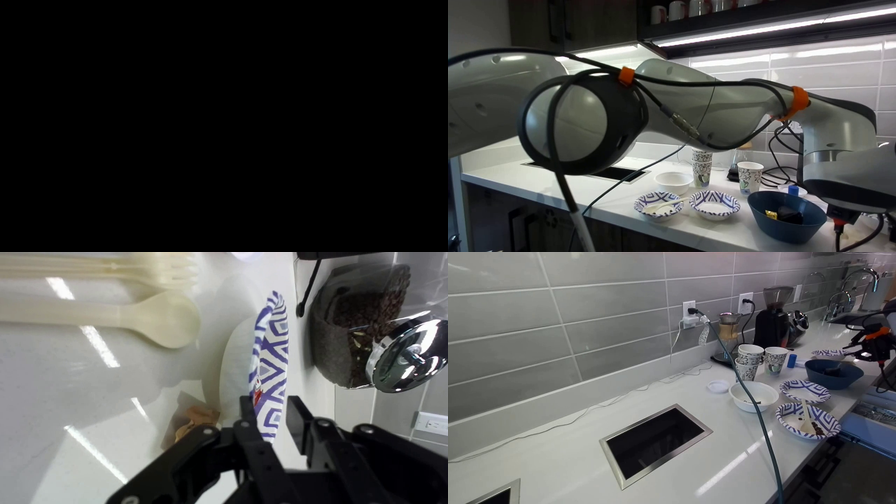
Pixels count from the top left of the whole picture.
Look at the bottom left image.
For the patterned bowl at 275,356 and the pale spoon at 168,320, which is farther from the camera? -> the patterned bowl
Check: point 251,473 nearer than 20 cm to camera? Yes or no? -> yes
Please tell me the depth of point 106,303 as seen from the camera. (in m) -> 0.133 m
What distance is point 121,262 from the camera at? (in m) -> 0.134 m
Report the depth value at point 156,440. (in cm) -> 18.3 cm
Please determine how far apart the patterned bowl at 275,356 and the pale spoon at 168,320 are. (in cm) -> 14.4 cm
